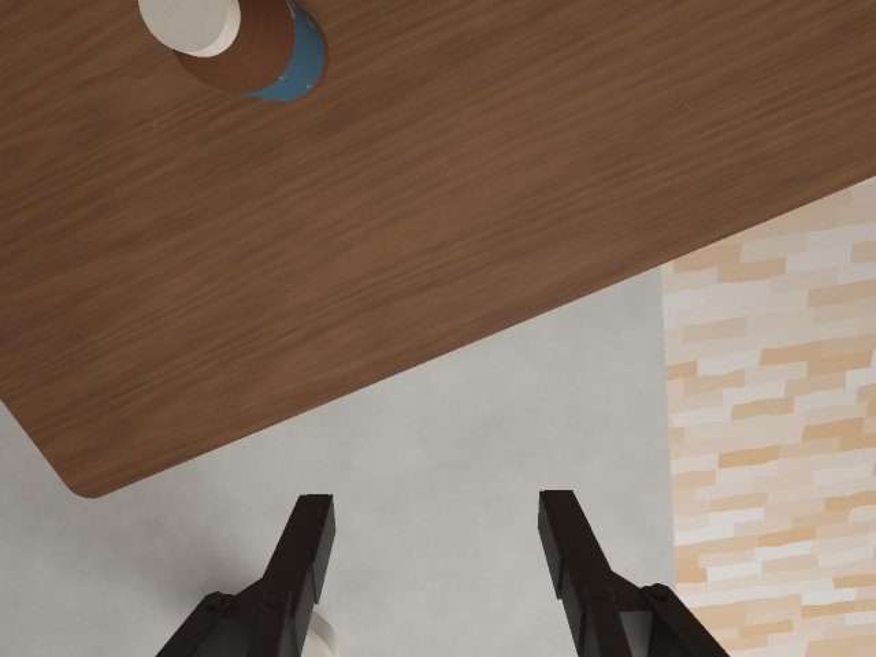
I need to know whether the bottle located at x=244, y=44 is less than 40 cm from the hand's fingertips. Yes.
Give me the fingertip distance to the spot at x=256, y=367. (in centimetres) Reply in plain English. It's 22.5 cm.
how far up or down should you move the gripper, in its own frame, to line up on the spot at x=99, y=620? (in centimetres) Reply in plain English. Should be 24.4 cm down.
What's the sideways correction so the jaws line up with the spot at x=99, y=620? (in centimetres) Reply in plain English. About 26.3 cm to the left, I think.
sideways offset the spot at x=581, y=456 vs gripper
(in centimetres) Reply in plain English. Roughly 10.2 cm to the right for the spot at x=581, y=456.
